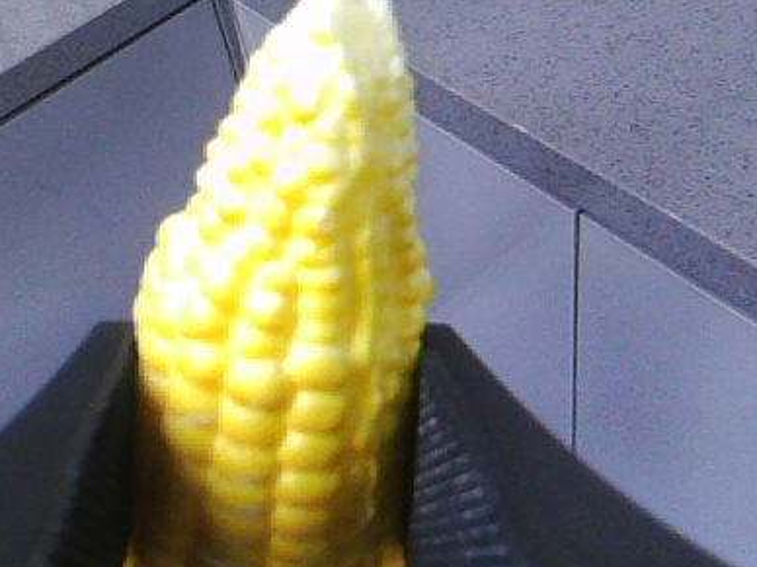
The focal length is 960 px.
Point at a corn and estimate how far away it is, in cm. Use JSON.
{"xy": [299, 301], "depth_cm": 9.9}
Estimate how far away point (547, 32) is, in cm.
68.8
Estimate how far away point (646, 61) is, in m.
0.65
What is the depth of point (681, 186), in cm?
57.1
